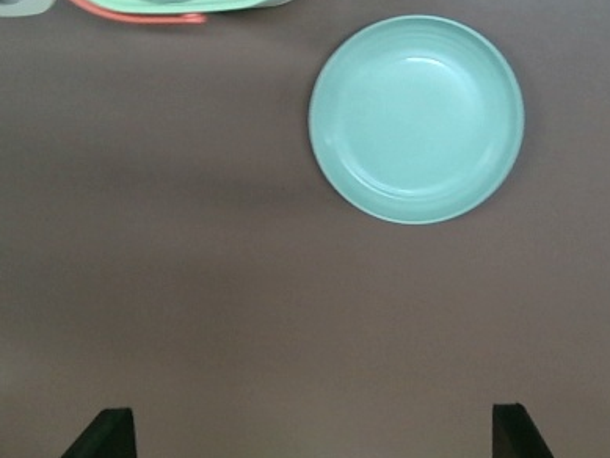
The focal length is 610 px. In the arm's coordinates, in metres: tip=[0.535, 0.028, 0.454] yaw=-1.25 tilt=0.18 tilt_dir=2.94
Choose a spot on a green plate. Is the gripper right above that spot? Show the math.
Green plate: pixel (416, 104)
Going straight down, the gripper lands at: (392, 114)
Error right in the picture ~ 0.022 m
Error up in the picture ~ 0.010 m
Picture right, in the arm's axes = (cos(yaw), sin(yaw)) = (cos(-1.25), sin(-1.25)) = (0.315, -0.949)
Picture up, in the arm's axes = (-sin(yaw), cos(yaw)) = (0.949, 0.315)
Move = error right * picture right + error up * picture up = 0.022 * (0.315, -0.949) + 0.010 * (0.949, 0.315) = (0.016, -0.018) m
Goal = tip + move = (0.535, 0.028) + (0.016, -0.018) = (0.551, 0.010) m
Distance to move = sqrt(0.016**2 + (-0.018)**2) = 0.024 m
Lined up (within 0.02 m)? 0.024 >= 0.02, so no
